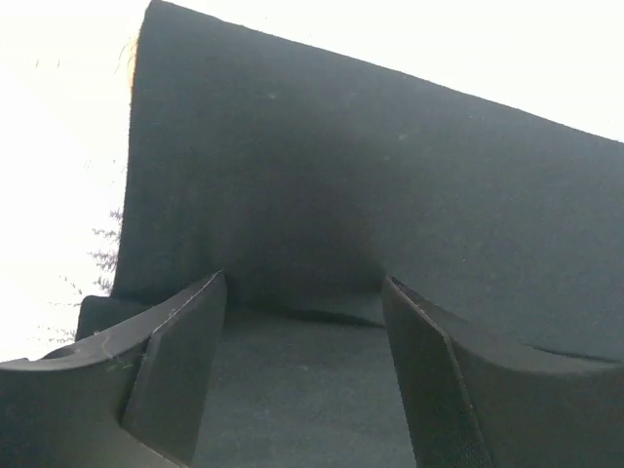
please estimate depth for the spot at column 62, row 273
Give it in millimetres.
About 143 millimetres
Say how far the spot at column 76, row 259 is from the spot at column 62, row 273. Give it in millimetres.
About 8 millimetres
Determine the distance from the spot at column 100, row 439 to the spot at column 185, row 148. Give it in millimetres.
About 92 millimetres
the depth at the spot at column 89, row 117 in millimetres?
About 123 millimetres
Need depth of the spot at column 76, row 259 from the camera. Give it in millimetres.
About 142 millimetres
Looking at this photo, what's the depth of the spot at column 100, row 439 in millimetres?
About 64 millimetres
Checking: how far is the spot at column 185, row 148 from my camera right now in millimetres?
About 130 millimetres
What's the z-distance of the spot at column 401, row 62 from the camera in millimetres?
About 126 millimetres
